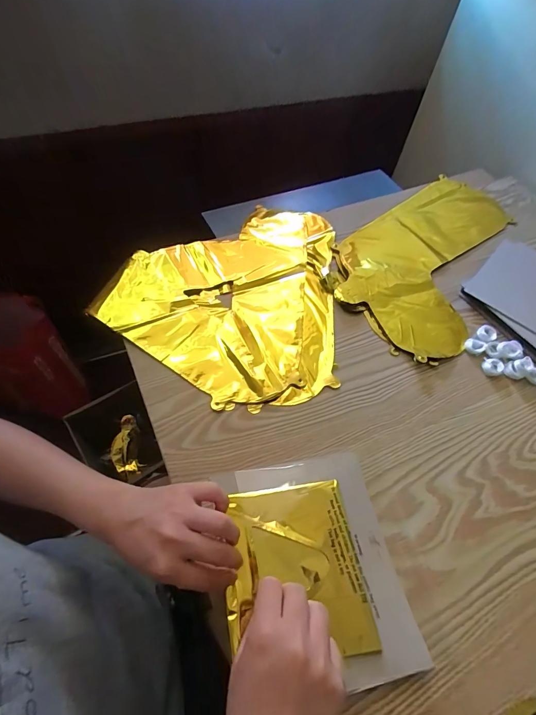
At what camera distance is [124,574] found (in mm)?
400

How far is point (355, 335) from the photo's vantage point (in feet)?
1.62

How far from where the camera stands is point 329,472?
14.87 inches

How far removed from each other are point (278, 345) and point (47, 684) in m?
0.37

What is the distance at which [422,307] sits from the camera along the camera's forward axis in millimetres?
530

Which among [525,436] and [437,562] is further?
[525,436]

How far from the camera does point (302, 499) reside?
35.5 centimetres

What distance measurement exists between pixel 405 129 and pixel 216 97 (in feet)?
1.79

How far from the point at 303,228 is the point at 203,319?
26.4 cm

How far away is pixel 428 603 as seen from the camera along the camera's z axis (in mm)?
323

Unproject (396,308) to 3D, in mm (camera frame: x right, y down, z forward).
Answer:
(188, -71, 521)

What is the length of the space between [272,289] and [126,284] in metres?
0.21

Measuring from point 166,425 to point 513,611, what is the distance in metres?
0.39

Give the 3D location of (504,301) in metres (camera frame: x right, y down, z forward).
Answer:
(0.365, -0.085, 0.553)

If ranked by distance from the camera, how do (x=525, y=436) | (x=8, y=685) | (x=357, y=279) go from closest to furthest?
(x=8, y=685), (x=525, y=436), (x=357, y=279)

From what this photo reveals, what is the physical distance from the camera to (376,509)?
36.4cm

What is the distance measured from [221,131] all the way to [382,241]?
1.935 ft

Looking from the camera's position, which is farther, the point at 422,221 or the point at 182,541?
the point at 422,221

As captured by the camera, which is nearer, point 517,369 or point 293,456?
point 293,456

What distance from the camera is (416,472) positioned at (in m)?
0.39

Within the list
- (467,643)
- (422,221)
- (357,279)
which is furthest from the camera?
(422,221)

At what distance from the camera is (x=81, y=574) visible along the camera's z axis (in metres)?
0.31

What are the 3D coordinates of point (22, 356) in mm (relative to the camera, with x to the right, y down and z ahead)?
(-687, 0, 958)
